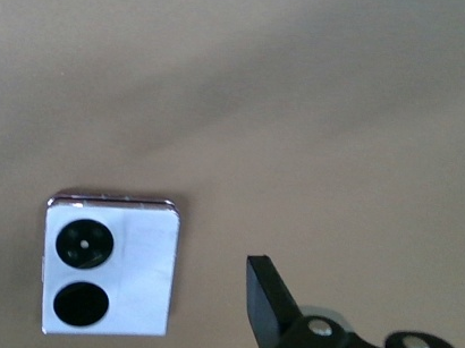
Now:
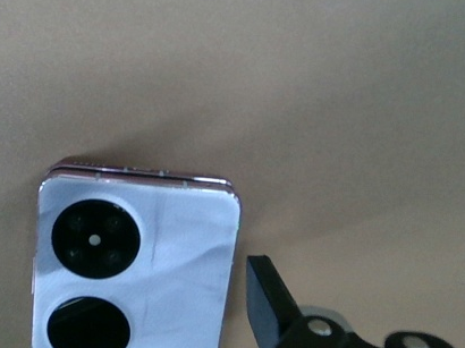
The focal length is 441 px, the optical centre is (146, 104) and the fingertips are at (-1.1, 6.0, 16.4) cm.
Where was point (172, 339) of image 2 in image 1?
[137, 307]
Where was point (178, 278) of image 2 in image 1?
[139, 266]
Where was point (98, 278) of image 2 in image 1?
[87, 268]
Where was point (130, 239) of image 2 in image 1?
[107, 243]
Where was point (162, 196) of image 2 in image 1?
[128, 215]
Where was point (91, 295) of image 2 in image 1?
[82, 280]
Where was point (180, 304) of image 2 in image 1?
[142, 283]
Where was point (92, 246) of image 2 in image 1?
[82, 248]
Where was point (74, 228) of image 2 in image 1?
[70, 237]
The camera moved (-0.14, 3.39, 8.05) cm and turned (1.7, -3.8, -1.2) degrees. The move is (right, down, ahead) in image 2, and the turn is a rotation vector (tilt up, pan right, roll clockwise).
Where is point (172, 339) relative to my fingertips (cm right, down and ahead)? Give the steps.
In image 1: (137, 307)
Lens distortion: small
With the camera's turn undone = (137, 307) rotated by (-1.7, 3.8, 1.2) degrees = (162, 323)
Disparity in y = 323 − 339 = -16 px
Pixels from centre = 323 − 104 = 219 px
Depth = (focal length × move down − pixels from centre × move ahead) ÷ disparity = (441 × 3.39 − 219 × 8.05) ÷ (-16) = (1494.99 − 1762.95) ÷ (-16) = -267.96 ÷ (-16) = 16.7 cm
Right of the camera = (x − centre x) × depth ÷ focal length = (172 − 146) × 16.7 ÷ 441 = 1.0 cm
Down from the camera = (y − centre y) × depth ÷ focal length = (339 − 104) × 16.7 ÷ 441 = 8.9 cm
Offset = (right, down, depth) − fingertips = (1.0, 8.9, 16.7) − (-1.1, 6.0, 16.4) = (2.1, 2.9, 0.3) cm
Between the fingers? no
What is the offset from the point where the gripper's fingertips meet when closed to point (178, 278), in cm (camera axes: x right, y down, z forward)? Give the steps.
In image 1: (139, 266)
Lens distortion: small
With the camera's turn undone = (139, 266) rotated by (-1.7, 3.8, 1.2) degrees = (165, 281)
Disparity in x = 165 − 178 = -13 px
Pixels from centre = 165 − 146 = 19 px
Depth = (focal length × move right − pixels from centre × move ahead) ÷ disparity = (441 × (-0.14) − 19 × 8.05) ÷ (-13) = (-61.74 − 152.95) ÷ (-13) = -214.69 ÷ (-13) = 16.5 cm
Right of the camera = (x − centre x) × depth ÷ focal length = (178 − 146) × 16.5 ÷ 441 = 1.2 cm
Down from the camera = (y − centre y) × depth ÷ focal length = (278 − 104) × 16.5 ÷ 441 = 6.5 cm
Offset = (right, down, depth) − fingertips = (1.2, 6.5, 16.5) − (-1.1, 6.0, 16.4) = (2.3, 0.5, 0.1) cm
Between the fingers? maybe
